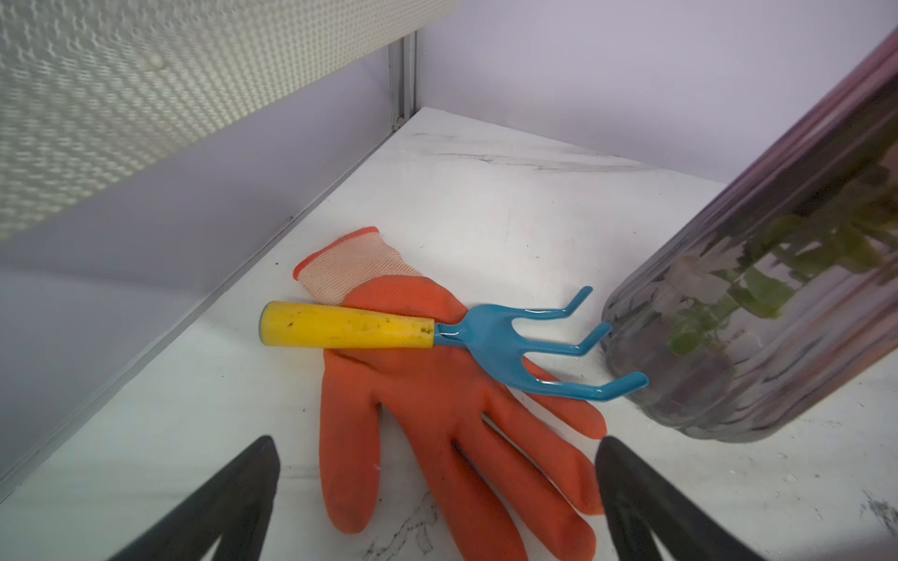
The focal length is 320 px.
Along the gripper's pointing direction, the glove at (438, 413) lies ahead of the fingertips by 2.1 inches.
Along the gripper's pointing direction, the vase at (758, 300) lies ahead of the fingertips by 1.8 inches.
To center on the vase at (758, 300), the arm must translate right.
In the eye-in-hand camera, the up/down gap between the gripper's aim and the vase at (758, 300) is 0.9 inches up.
